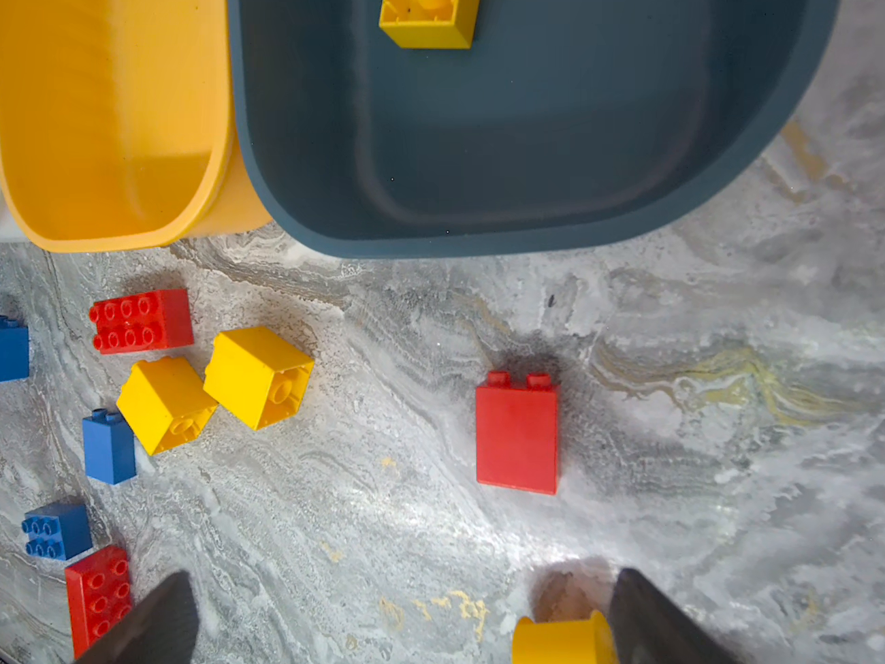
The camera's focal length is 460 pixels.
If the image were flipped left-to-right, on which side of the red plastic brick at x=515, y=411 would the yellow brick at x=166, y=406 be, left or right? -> right
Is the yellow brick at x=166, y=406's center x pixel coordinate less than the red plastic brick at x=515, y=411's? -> yes
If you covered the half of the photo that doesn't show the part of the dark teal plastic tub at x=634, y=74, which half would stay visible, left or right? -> right
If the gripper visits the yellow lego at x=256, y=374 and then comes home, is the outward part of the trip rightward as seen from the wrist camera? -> no
